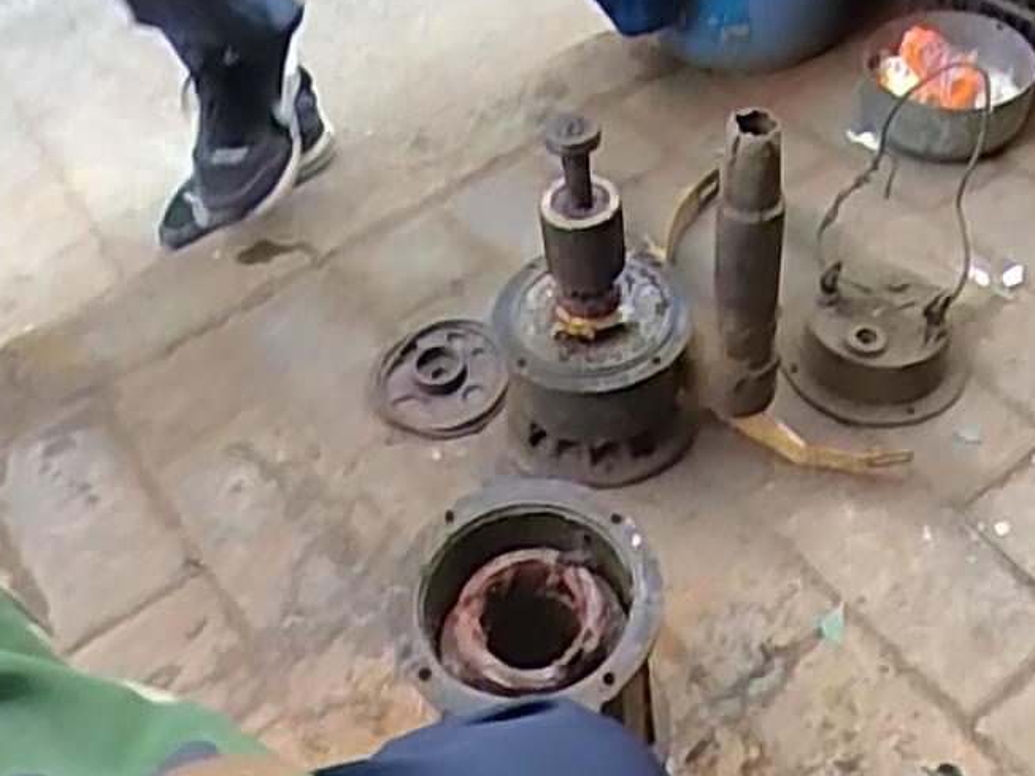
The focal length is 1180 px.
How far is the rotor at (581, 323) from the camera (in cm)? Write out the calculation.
Edge pixels: (559, 117), (620, 486)
Actual size ≈ 29.3 cm
Apparent size = √((620 - 559)² + (486 - 117)²) = 374 px
Depth = focal length · actual size / apparent size = 1180 · 29.3 / 374 = 92.4 cm
